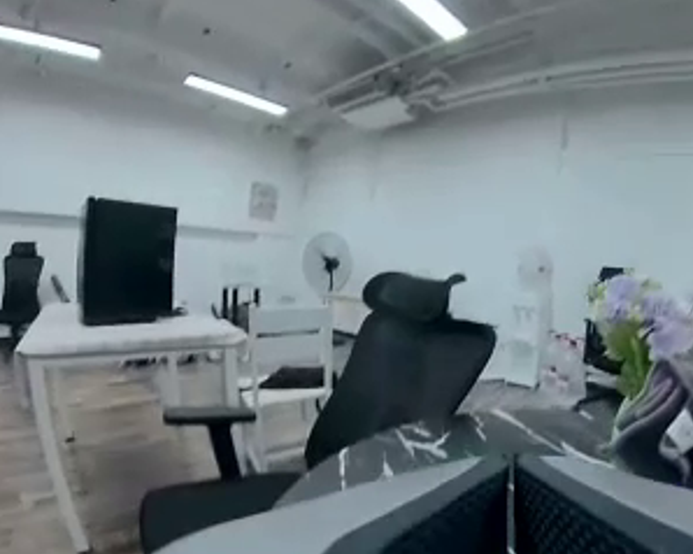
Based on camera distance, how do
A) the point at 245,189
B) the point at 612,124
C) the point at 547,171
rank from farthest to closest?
the point at 245,189
the point at 547,171
the point at 612,124

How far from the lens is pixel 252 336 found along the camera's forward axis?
1.54m

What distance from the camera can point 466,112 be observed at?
364.5 centimetres

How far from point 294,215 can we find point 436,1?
4.44 m

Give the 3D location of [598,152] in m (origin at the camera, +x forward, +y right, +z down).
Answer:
(2.422, 2.117, -1.161)

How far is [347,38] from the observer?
3621 mm

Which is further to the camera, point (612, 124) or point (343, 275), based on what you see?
point (343, 275)

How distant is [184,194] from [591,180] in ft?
16.41

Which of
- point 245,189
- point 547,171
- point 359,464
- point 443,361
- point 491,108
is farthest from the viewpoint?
point 245,189

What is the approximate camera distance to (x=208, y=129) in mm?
5092

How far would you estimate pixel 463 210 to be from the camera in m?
3.56

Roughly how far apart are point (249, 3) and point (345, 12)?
3.336 ft

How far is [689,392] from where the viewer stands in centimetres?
12.5

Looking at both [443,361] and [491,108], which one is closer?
[443,361]

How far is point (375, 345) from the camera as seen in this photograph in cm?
109.5

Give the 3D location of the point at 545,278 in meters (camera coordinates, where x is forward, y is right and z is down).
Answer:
(2.691, 1.686, 0.009)

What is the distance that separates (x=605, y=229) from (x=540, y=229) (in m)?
0.62

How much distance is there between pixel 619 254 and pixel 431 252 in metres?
2.06

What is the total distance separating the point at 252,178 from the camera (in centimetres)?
560.0

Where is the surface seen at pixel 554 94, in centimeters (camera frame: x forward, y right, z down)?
(278.4, 188.5, -186.9)

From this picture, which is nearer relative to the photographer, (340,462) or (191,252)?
(340,462)

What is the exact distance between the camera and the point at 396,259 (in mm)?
4307
